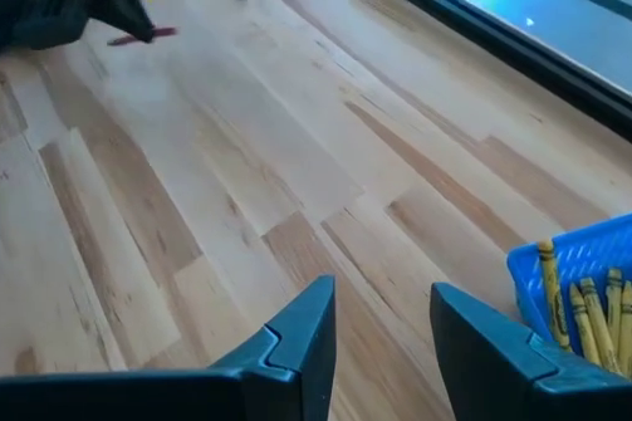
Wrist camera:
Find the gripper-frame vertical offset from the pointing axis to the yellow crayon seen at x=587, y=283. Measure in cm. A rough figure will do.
down 7 centimetres
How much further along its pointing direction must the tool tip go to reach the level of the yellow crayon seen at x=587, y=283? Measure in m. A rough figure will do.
around 0.14 metres
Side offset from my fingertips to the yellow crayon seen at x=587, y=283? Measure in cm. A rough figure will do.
right 14 centimetres
